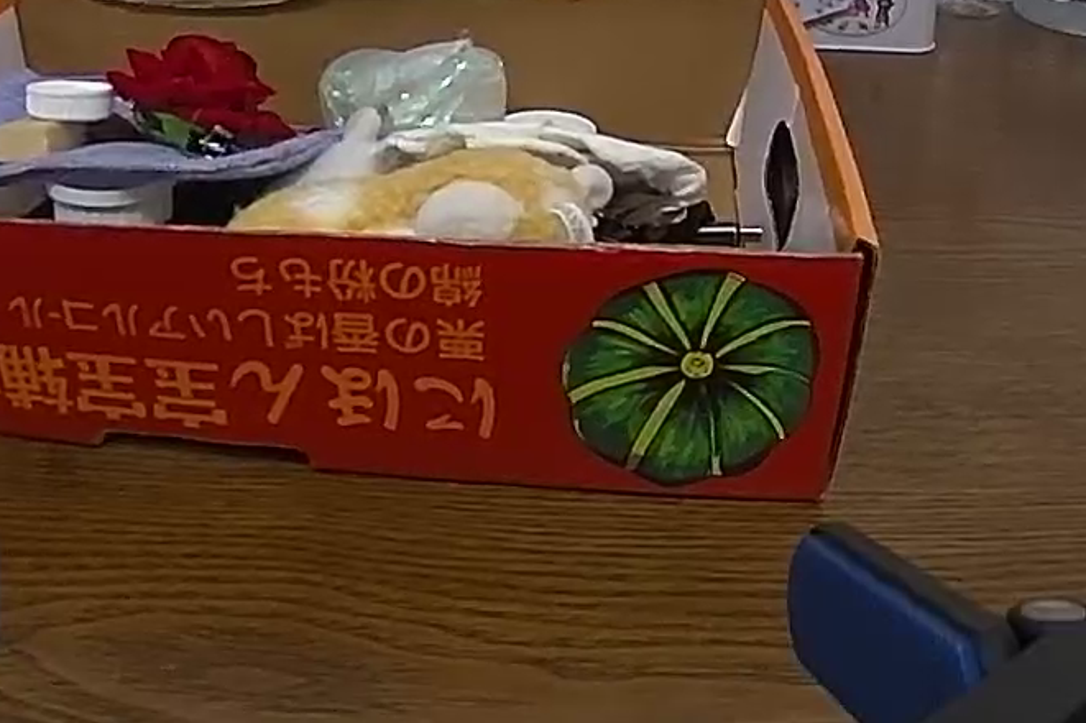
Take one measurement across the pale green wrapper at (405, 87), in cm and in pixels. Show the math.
Actual size ≈ 6.5 cm
Endpoints: (318, 97), (505, 77)
Size in the image = √((505 - 318)² + (97 - 77)²) = 188 px
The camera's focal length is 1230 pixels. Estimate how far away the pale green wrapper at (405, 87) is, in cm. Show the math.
Depth = focal length · actual size / size in the image = 1230 · 6.5 / 188 = 42.5 cm
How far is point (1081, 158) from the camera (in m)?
0.475
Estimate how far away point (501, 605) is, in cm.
26.5
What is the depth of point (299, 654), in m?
0.253
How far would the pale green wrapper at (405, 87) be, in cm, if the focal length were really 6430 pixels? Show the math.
Depth = focal length · actual size / size in the image = 6430 · 6.5 / 188 = 222.3 cm
